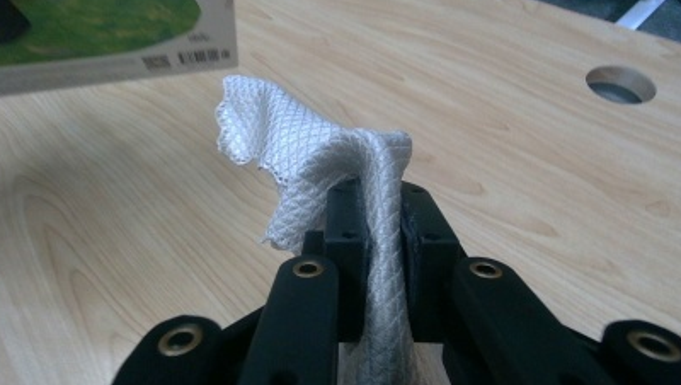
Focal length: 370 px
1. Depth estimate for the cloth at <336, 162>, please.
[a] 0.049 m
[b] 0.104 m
[b] 0.104 m
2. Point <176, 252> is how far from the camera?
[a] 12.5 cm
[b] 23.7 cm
[b] 23.7 cm
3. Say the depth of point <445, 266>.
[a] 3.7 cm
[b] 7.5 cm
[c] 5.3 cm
[b] 7.5 cm
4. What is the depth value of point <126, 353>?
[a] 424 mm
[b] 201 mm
[b] 201 mm
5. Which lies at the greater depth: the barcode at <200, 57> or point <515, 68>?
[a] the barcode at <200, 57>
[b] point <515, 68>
[b] point <515, 68>
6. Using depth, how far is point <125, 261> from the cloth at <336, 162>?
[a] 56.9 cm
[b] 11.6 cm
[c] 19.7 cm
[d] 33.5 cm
[c] 19.7 cm
